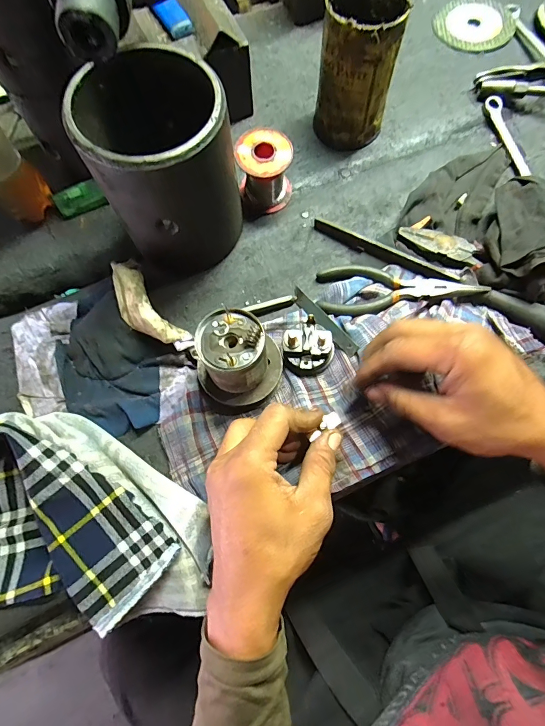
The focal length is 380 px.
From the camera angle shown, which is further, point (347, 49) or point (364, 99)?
point (364, 99)

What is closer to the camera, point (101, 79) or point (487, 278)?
point (101, 79)

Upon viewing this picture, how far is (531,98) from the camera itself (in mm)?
435

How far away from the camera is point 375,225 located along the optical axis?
39.3 cm

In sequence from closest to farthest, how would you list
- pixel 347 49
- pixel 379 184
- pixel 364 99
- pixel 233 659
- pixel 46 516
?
pixel 233 659 → pixel 46 516 → pixel 347 49 → pixel 364 99 → pixel 379 184

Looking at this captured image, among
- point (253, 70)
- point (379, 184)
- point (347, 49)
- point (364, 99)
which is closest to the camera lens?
point (347, 49)

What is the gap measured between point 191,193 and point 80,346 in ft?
0.53

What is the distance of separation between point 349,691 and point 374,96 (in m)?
0.60

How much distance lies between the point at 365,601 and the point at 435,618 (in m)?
0.08

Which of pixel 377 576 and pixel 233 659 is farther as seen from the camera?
pixel 377 576

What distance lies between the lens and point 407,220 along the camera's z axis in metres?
0.38

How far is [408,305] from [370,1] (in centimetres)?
28.5

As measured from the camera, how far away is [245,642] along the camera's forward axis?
0.735 feet

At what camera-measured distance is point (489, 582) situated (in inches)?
16.84

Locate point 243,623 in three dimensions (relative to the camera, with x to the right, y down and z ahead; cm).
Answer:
(-1.7, 15.8, 22.5)

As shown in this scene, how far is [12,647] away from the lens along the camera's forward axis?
295mm

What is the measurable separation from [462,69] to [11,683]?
1546 millimetres

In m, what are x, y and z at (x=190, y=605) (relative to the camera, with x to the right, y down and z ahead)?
(-0.063, 0.189, 0.292)

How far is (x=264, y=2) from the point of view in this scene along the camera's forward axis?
2.502 feet

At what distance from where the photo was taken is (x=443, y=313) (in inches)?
13.32

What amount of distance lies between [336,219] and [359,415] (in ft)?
0.68

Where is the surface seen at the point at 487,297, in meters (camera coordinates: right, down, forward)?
(0.197, -0.060, 0.339)

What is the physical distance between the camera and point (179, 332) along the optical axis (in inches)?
13.21
